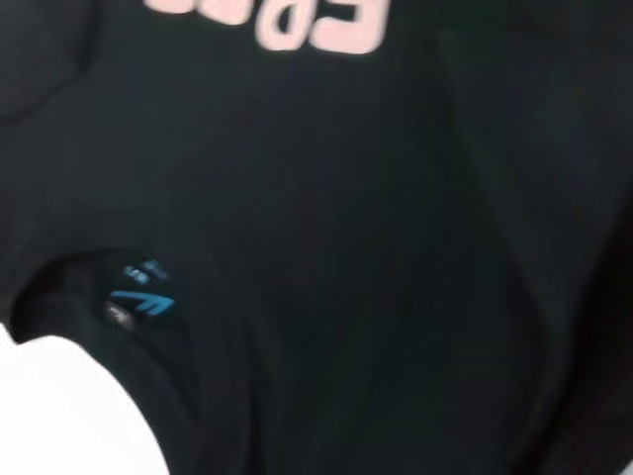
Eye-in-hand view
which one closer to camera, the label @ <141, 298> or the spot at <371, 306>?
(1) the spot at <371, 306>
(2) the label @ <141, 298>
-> (1)
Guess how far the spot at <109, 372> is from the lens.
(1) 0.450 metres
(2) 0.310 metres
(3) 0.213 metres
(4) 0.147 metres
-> (2)
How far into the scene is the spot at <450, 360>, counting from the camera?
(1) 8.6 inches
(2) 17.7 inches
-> (1)
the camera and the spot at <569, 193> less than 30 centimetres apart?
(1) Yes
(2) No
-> (1)
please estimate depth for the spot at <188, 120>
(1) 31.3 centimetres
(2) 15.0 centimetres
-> (1)
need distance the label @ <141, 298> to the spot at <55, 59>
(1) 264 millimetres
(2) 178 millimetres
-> (2)
